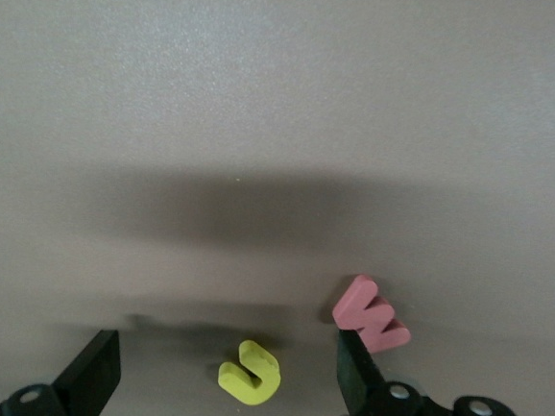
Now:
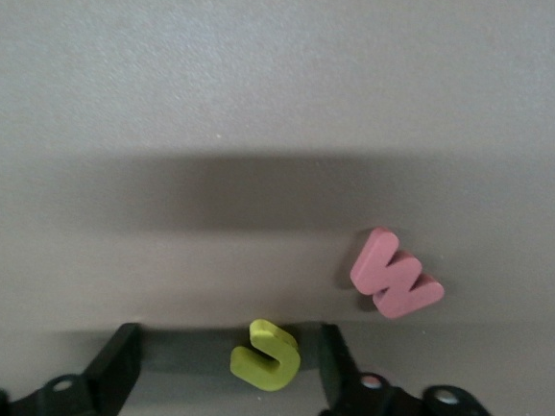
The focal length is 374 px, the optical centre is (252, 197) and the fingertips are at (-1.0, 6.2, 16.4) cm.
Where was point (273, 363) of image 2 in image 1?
[256, 380]
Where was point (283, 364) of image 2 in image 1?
[265, 382]
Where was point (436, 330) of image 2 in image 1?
[399, 368]
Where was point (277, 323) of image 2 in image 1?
[264, 345]
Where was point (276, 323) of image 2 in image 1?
[262, 345]
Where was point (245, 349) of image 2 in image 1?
[233, 365]
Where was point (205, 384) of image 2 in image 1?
[191, 391]
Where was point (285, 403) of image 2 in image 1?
out of view
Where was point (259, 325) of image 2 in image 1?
[248, 345]
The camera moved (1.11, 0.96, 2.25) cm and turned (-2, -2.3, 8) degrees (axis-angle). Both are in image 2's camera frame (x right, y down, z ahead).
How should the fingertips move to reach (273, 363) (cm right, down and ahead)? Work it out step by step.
Same point in image 1: (256, 380)
Lens distortion: small
Corrected for the turn = (256, 380) rotated by (2, 2.3, -8) degrees = (295, 361)
Shift in x = 295 - 273 = 22 px
Pixels from centre = 295 - 252 = 43 px
Depth = (focal length * move right - pixels from centre * move ahead) / shift = (374 * 1.11 - 43 * 2.25) / 22 = (415.14 - 96.75) / 22 = 318.39 / 22 = 14.5 cm
Right of the camera = (x - centre x) * depth / focal length = (273 - 252) * 14.5 / 374 = 0.8 cm
Down from the camera = (y - centre y) * depth / focal length = (363 - 197) * 14.5 / 374 = 6.4 cm
Offset = (right, down, depth) - fingertips = (0.8, 6.4, 14.5) - (-1.0, 6.2, 16.4) = (1.8, 0.2, -1.9) cm
Between the fingers? yes
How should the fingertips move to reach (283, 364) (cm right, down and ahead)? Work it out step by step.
Same point in image 1: (265, 382)
Lens distortion: small
Corrected for the turn = (265, 382) rotated by (2, 2.3, -8) degrees = (304, 362)
Shift in x = 304 - 283 = 21 px
Pixels from centre = 304 - 252 = 52 px
Depth = (focal length * move right - pixels from centre * move ahead) / shift = (374 * 1.11 - 52 * 2.25) / 21 = (415.14 - 117) / 21 = 298.14 / 21 = 14.2 cm
Right of the camera = (x - centre x) * depth / focal length = (283 - 252) * 14.2 / 374 = 1.2 cm
Down from the camera = (y - centre y) * depth / focal length = (364 - 197) * 14.2 / 374 = 6.3 cm
Offset = (right, down, depth) - fingertips = (1.2, 6.3, 14.2) - (-1.0, 6.2, 16.4) = (2.2, 0.1, -2.2) cm
Between the fingers? maybe
